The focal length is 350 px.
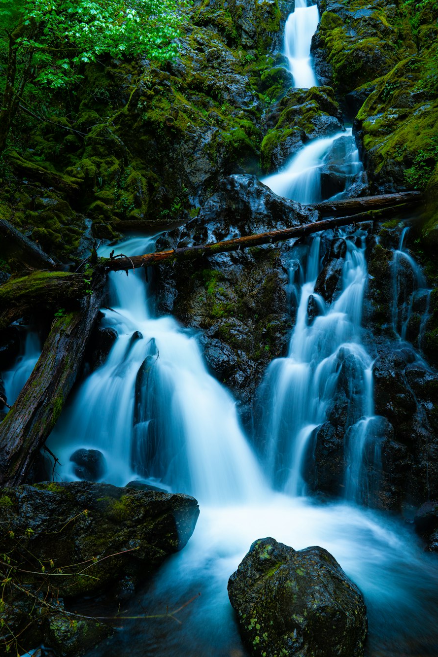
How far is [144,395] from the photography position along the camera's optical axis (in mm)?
6167

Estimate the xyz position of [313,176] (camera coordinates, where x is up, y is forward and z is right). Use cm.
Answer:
(435, 1016, 271)

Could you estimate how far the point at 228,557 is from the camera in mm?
4043

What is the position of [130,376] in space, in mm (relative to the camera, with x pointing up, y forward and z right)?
(-906, 6398, -1631)

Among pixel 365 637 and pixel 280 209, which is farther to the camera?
pixel 280 209

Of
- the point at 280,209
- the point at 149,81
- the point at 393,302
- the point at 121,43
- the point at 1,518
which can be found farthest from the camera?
the point at 149,81

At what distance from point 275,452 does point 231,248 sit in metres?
4.32

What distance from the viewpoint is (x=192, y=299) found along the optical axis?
26.3 ft

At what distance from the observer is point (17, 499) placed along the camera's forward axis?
11.2 ft

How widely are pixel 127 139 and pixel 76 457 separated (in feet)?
37.7

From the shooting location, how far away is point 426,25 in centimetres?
1363

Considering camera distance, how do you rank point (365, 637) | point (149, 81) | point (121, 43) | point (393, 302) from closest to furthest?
1. point (365, 637)
2. point (393, 302)
3. point (121, 43)
4. point (149, 81)

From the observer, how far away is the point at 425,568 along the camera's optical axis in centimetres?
371

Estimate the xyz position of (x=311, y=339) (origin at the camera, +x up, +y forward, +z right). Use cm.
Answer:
(-22, 642, 172)

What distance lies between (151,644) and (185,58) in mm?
19117

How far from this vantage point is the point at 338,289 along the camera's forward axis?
6879 millimetres

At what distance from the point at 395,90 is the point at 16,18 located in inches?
420

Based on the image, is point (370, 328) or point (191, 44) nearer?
point (370, 328)

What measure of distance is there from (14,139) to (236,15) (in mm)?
14530

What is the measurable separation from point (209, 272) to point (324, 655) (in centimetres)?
688

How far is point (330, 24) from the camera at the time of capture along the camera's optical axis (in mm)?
17319

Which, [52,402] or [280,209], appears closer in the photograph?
[52,402]

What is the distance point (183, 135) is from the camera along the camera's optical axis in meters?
12.3
